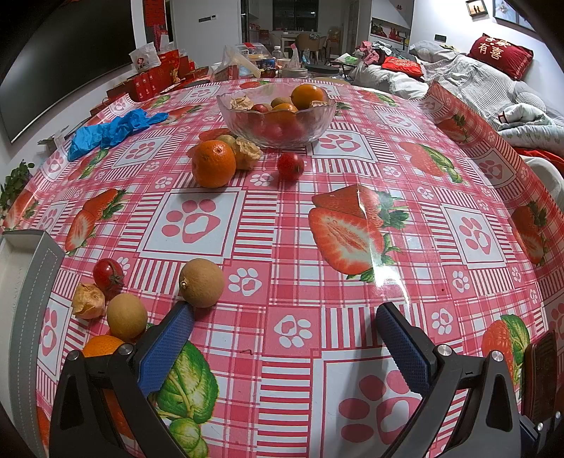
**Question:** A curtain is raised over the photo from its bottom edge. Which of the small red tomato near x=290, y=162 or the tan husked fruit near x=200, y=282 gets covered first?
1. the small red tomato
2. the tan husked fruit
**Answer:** 2

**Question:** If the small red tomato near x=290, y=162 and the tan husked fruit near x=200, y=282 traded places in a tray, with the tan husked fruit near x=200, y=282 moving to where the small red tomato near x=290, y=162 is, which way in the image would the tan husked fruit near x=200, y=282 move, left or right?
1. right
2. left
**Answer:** 1

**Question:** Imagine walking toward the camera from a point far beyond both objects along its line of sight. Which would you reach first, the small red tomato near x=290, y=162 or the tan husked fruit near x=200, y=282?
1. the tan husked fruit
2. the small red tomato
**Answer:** 2

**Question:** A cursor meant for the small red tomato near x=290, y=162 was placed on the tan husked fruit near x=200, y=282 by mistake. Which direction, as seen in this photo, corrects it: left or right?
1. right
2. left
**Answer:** 1

